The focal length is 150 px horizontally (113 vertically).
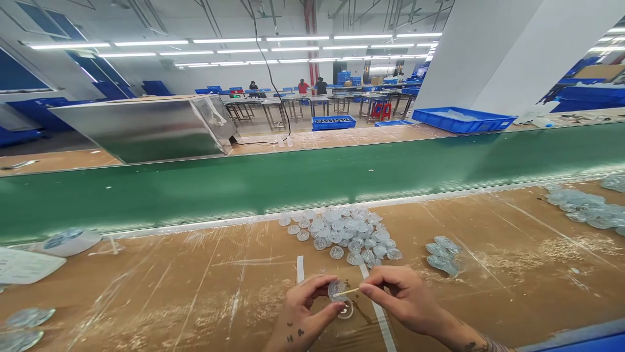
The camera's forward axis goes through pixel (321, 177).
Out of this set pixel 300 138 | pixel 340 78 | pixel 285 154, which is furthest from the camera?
pixel 340 78

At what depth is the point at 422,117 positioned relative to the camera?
4.623ft

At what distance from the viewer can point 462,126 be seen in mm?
1125

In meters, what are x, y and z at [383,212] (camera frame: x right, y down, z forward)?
(0.210, 0.159, 0.517)

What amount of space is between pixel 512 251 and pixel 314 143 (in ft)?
3.409

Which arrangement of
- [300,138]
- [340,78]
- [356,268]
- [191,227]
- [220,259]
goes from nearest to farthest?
[356,268] < [220,259] < [191,227] < [300,138] < [340,78]

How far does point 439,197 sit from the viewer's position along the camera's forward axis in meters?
0.587

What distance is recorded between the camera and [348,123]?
2097 mm

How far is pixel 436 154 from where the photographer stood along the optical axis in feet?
3.711

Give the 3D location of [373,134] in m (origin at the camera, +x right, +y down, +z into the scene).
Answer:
(0.394, -0.429, 1.157)

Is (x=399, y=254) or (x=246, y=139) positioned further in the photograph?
(x=246, y=139)

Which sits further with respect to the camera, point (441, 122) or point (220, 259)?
point (441, 122)

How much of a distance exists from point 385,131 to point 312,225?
1.139 metres

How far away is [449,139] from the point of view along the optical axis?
3.393 feet

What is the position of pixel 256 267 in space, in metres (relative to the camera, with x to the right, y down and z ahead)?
(-0.166, 0.306, 0.389)

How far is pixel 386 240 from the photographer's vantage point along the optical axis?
1.351 feet

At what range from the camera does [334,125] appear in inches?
86.97

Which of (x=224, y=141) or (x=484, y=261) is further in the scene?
(x=224, y=141)

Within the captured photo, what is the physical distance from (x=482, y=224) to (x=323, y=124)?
214.9 centimetres

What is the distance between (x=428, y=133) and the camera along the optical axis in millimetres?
1167

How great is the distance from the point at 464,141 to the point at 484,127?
239mm

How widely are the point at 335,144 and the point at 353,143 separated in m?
0.123

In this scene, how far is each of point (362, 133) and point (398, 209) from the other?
0.887 meters
